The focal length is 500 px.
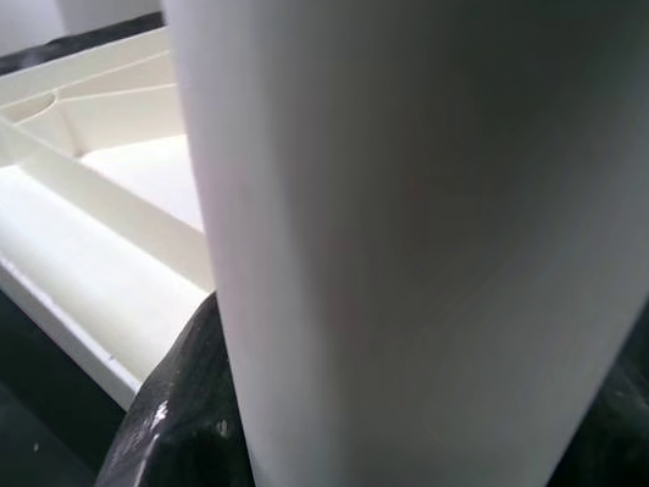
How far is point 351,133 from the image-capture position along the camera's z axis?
0.046 meters

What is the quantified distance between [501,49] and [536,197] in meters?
0.015

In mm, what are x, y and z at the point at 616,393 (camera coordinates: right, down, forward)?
(36, 18, 61)

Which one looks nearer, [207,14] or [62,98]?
[207,14]

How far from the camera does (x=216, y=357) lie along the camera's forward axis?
0.212 feet

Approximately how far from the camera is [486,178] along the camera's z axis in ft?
0.154

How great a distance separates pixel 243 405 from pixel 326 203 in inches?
1.12

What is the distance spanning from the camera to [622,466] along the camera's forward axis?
5.8cm

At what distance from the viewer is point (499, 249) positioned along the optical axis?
0.051 meters

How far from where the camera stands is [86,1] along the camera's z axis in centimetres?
83.1

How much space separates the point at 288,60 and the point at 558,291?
1.49 inches

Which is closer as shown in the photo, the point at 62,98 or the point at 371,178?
the point at 371,178

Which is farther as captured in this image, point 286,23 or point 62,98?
point 62,98

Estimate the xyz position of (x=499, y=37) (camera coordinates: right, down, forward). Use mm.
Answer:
(15, -17, 41)

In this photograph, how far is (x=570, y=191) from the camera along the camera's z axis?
0.048 meters

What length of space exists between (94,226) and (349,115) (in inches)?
8.35

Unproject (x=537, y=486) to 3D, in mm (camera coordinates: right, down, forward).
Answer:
(26, 30, 61)

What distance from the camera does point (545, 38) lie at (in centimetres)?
4.1

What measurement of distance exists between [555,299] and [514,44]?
0.095ft

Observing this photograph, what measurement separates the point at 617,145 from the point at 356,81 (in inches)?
1.02

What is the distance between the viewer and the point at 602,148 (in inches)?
1.83
